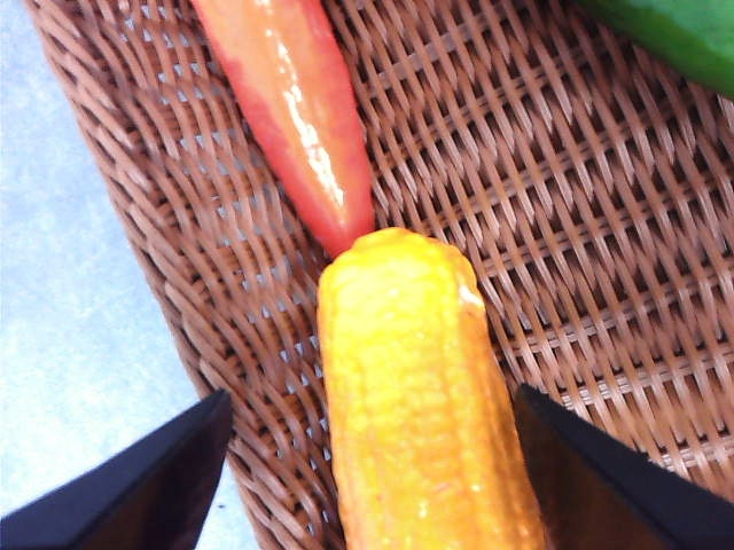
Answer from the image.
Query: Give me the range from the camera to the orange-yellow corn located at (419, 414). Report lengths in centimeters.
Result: I'd estimate 11.3 cm.
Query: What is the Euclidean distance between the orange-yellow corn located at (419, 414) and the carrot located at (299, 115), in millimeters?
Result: That's roughly 81 mm.
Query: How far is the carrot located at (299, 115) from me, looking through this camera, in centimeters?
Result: 13.5 cm from the camera.
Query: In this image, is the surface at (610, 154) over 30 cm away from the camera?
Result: no
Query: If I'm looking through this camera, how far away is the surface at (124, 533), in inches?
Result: Maybe 3.1 in.
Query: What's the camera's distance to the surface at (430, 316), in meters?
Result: It's about 0.115 m away.
